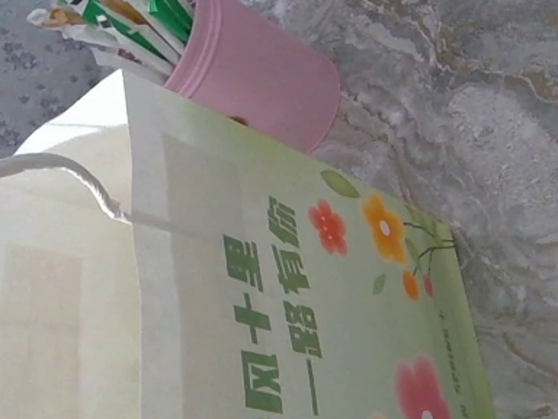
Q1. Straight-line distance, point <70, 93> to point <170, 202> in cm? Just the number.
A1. 75.0

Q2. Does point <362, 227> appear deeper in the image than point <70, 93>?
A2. no

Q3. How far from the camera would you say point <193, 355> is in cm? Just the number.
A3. 17.6

